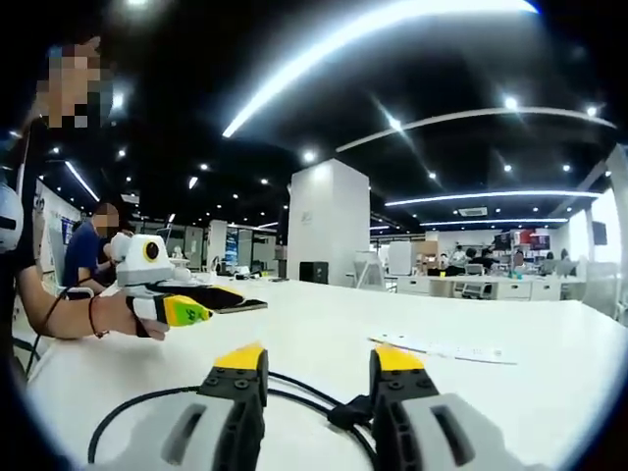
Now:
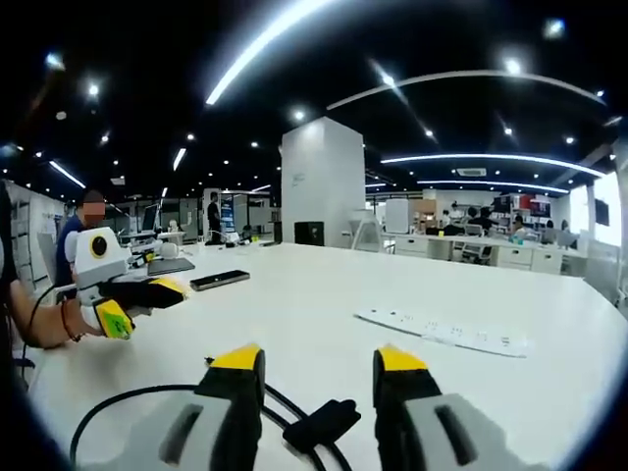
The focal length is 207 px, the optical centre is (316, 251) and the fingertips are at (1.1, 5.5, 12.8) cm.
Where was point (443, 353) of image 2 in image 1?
[444, 364]
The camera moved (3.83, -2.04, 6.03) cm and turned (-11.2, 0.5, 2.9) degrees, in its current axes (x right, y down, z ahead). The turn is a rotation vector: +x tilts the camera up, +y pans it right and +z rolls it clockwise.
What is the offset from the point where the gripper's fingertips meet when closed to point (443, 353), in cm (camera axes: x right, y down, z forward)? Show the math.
In image 1: (444, 364)
Lens distortion: too large to triangulate
Estimated depth ≈ 20.5 cm
Right of the camera ≈ 16.2 cm
Down from the camera ≈ 13.2 cm
Offset = (right, down, depth) - fingertips = (16.2, 13.2, 20.5) - (1.1, 5.5, 12.8) = (15.1, 7.7, 7.7) cm
Between the fingers? no
